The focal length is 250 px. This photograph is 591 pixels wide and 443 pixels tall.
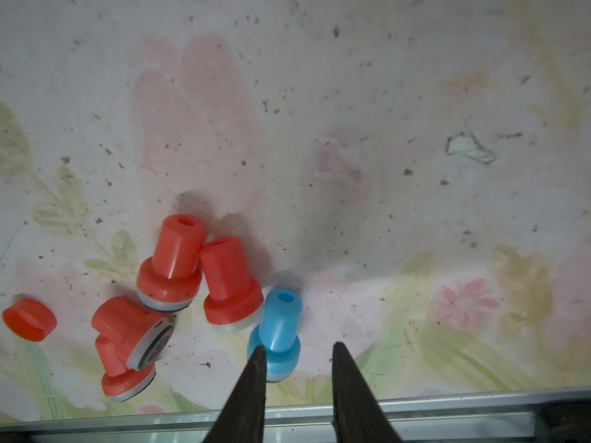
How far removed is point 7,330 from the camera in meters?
0.171

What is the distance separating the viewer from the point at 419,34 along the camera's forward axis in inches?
3.02

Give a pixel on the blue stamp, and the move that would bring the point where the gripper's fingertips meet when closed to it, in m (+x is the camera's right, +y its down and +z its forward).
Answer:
(278,326), offset (-0.009, -0.005, 0.016)

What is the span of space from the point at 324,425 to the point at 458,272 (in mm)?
136

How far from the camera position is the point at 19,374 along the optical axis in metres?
0.194

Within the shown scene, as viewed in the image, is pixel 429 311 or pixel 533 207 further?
pixel 429 311

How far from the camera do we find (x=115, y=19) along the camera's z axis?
85mm

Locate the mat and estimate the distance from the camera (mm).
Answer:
(444, 184), 95 mm

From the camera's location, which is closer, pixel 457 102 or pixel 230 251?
pixel 457 102

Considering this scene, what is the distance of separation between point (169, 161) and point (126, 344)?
0.288ft

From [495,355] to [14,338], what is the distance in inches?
11.88

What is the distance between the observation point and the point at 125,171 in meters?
0.109

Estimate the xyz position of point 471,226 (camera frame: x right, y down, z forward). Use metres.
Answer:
(0.072, 0.002, 0.101)

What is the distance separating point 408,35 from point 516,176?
0.062 metres

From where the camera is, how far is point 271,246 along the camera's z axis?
116 mm

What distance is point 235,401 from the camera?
0.223ft

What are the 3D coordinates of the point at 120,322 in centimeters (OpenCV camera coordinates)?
(-9.0, 4.8, 12.9)

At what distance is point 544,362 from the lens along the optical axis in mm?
126

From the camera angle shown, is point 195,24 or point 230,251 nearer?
point 195,24
